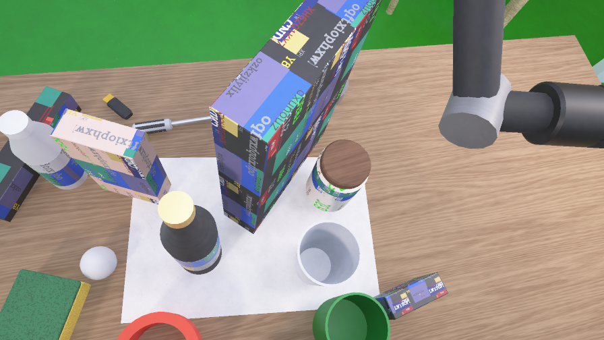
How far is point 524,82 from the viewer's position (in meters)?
0.762

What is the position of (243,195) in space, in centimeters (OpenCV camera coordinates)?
(-6.6, 2.9, 43.4)

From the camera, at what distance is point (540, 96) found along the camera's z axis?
380 mm

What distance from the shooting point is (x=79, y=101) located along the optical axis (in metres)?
0.607

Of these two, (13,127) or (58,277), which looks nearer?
(13,127)

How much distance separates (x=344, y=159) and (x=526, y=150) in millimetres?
405

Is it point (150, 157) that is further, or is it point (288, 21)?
point (150, 157)

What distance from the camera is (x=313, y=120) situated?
43.8cm

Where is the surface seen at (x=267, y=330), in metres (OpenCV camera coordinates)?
(-0.046, 0.218, 0.526)

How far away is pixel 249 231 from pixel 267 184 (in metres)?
0.179

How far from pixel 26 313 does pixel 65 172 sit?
0.176 meters

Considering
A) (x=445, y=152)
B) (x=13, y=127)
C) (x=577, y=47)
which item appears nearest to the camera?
(x=13, y=127)

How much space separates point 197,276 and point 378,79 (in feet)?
1.510

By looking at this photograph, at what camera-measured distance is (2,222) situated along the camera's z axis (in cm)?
52.6

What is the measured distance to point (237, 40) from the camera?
142.7cm

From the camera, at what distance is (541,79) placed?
30.38 inches

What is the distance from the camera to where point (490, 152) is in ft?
2.257

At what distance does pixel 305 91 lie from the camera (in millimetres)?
307

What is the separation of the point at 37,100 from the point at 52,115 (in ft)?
0.110

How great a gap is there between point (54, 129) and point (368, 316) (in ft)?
1.457

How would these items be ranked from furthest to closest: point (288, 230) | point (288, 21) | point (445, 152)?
point (445, 152), point (288, 230), point (288, 21)

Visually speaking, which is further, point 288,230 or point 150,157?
point 288,230

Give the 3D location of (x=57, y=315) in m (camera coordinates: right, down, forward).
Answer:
(-0.292, 0.173, 0.460)
